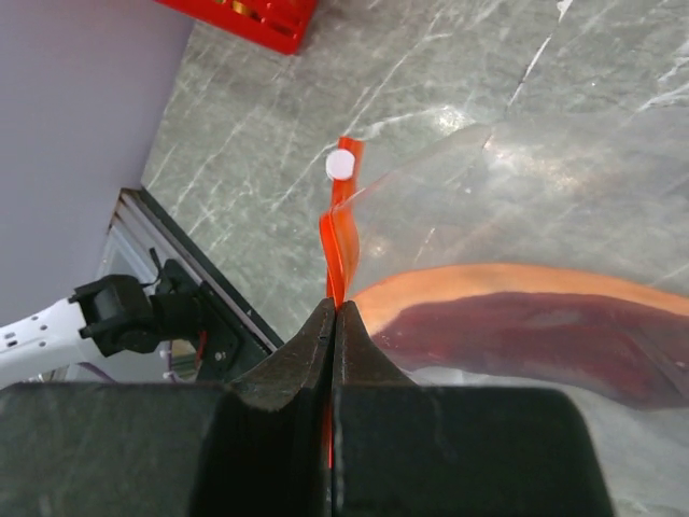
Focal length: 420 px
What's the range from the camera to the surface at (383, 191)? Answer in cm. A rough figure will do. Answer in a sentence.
The distance from the camera to the surface at (383, 191) comes out to 42 cm.
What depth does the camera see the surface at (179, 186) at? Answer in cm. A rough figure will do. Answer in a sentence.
The z-distance from the camera to the surface at (179, 186) is 64 cm.
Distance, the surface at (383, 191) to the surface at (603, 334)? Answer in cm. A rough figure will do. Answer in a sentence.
A string stretched from the surface at (383, 191) to the surface at (603, 334) would measure 23 cm.
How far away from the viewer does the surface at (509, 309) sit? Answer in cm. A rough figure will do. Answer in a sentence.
The surface at (509, 309) appears at a camera distance of 30 cm.
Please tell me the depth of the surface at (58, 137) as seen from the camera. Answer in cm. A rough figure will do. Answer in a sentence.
The surface at (58, 137) is at a depth of 61 cm.
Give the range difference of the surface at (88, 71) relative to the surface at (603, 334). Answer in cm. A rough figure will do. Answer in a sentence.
Along the depth axis, the surface at (88, 71) lies beyond the surface at (603, 334) by 31 cm.
